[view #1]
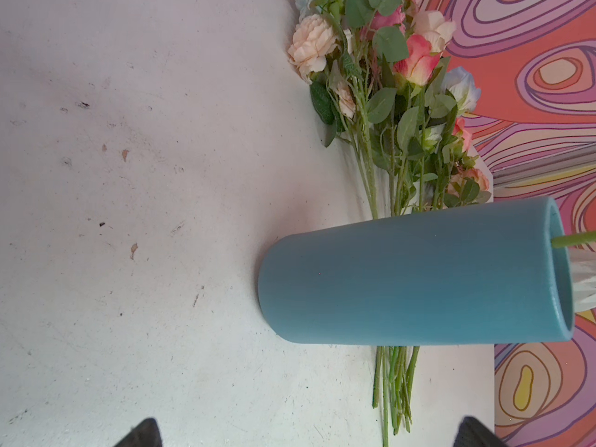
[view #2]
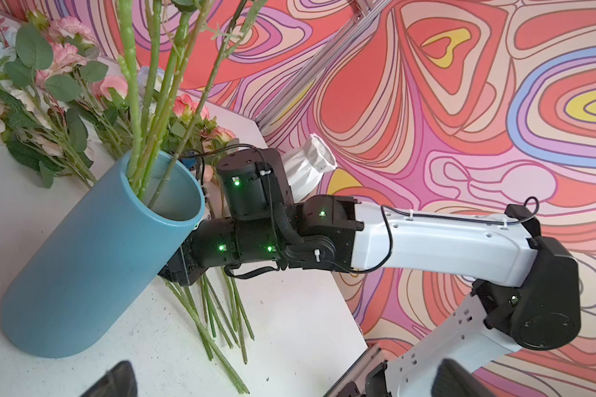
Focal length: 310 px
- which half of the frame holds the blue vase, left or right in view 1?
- Right
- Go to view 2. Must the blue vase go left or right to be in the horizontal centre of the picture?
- Right
